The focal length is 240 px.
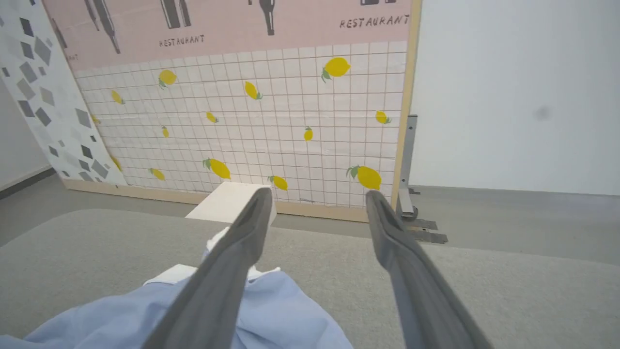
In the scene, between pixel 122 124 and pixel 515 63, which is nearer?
pixel 515 63

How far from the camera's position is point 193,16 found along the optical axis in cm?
70.0

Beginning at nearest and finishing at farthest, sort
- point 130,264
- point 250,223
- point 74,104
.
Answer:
point 250,223
point 130,264
point 74,104

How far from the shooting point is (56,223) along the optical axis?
45.6 centimetres

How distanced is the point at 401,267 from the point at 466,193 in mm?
1054

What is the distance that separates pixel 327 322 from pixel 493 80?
887 millimetres

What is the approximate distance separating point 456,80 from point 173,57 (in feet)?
3.063

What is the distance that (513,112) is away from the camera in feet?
2.532

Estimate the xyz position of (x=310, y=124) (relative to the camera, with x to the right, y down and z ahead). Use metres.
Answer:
(-0.002, -0.157, 0.777)

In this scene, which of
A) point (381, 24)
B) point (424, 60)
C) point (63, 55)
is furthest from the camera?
point (63, 55)

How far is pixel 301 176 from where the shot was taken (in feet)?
2.896

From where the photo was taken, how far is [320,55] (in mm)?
673

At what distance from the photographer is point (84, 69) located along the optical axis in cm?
88.9

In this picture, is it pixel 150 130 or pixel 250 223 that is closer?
pixel 250 223

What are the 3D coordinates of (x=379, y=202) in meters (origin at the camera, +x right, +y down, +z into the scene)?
(0.027, 0.012, 0.095)

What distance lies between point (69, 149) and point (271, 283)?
149.3 centimetres

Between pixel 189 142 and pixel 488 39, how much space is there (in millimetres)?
1080

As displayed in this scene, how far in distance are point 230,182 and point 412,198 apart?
764 mm

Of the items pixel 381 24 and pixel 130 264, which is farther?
pixel 381 24

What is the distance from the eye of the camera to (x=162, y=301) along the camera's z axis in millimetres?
238

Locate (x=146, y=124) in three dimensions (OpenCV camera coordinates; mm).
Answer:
(-667, -195, 949)

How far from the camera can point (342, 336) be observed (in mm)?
213

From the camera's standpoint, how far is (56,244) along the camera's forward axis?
0.389m
